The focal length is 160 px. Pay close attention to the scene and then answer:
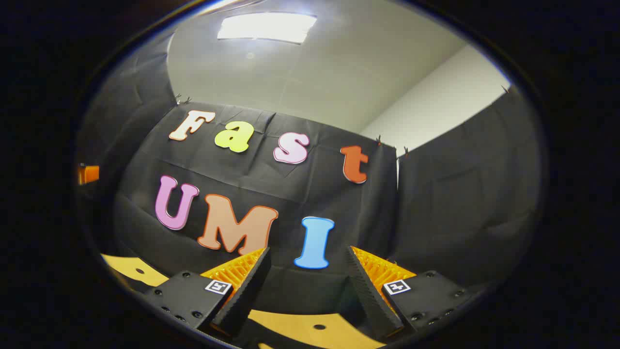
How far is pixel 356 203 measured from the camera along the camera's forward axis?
32.15 inches

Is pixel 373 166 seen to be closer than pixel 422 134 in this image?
Yes

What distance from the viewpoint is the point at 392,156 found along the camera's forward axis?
1.08 m

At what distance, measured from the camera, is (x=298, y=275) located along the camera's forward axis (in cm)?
58.4

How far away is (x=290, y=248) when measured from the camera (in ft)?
2.09

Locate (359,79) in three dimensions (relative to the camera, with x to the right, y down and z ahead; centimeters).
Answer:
(78.3, -180.0, 169.1)

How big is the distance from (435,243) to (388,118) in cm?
218.6

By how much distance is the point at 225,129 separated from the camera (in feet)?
2.70

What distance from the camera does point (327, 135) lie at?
0.98 metres

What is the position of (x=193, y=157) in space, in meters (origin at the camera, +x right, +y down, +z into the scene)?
(-0.605, -0.194, 0.698)

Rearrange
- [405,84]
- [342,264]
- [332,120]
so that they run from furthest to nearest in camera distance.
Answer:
[332,120] > [405,84] > [342,264]

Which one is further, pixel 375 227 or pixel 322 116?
pixel 322 116

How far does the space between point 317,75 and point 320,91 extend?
1.035 feet

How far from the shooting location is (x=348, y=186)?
0.85 metres

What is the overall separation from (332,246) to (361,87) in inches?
95.41

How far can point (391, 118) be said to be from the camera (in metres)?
1.90

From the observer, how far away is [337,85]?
1.85 metres

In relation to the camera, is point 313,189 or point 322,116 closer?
point 313,189

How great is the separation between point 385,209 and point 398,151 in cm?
75.6

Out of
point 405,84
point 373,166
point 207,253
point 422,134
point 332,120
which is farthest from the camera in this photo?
point 332,120

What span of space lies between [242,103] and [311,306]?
298.1cm

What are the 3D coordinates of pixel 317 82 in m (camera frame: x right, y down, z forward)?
(0.176, -1.762, 1.830)

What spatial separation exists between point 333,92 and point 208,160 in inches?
85.37
